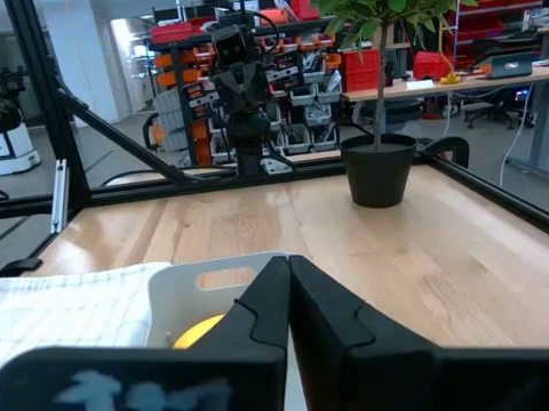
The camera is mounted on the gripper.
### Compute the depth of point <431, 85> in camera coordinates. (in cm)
Estimated at 248.0 centimetres.

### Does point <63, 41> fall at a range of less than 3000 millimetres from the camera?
No

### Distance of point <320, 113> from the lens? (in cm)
Depth: 240.8 centimetres.

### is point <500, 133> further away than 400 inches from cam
No

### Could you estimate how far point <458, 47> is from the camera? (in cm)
Somewhere near 424.1 centimetres.

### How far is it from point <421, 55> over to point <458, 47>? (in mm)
The distance is about 1917 millimetres.

